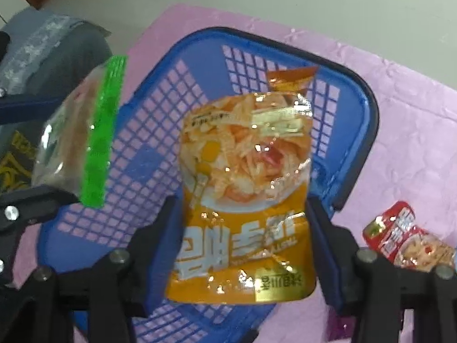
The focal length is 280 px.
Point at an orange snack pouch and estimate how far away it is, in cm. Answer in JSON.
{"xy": [242, 185], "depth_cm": 12.1}
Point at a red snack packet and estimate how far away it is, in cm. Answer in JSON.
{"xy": [408, 237], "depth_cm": 21.0}
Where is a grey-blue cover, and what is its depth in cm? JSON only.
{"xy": [52, 40], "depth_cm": 56.1}
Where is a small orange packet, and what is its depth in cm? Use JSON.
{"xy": [291, 79], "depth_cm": 18.1}
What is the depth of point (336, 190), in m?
0.142
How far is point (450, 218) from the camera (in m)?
0.217
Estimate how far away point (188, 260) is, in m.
0.113
